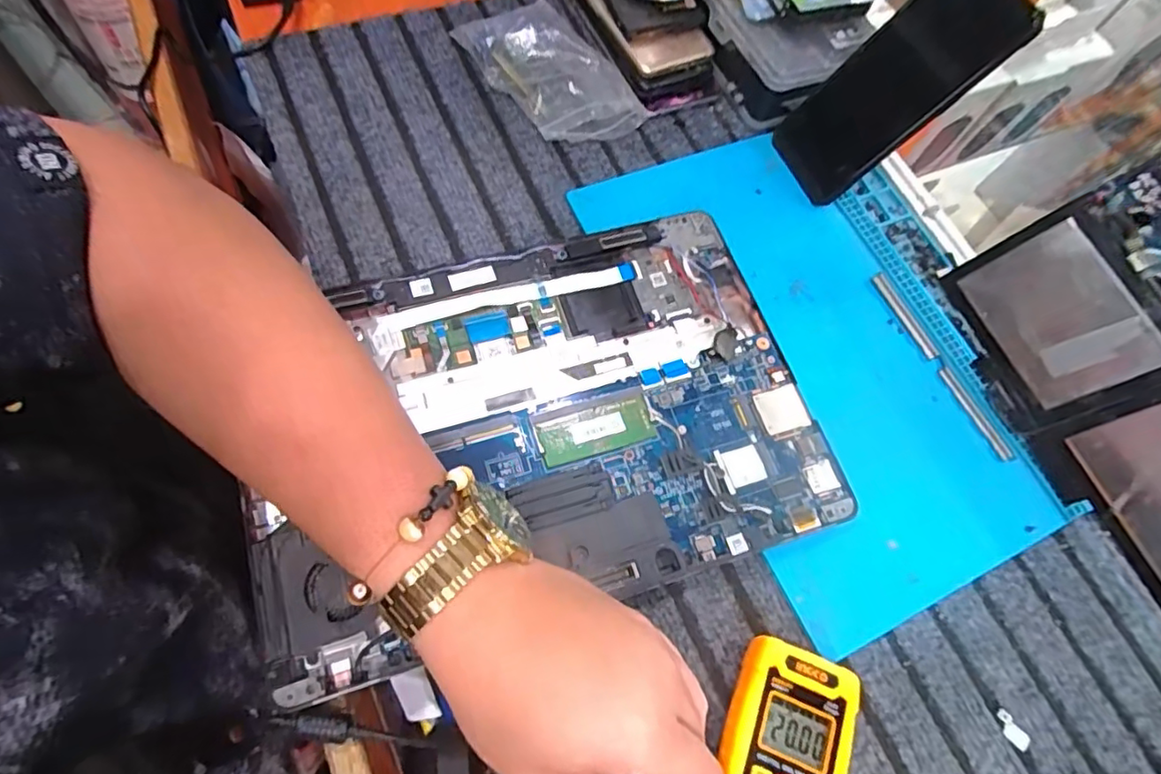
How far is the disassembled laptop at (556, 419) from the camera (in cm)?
36.5
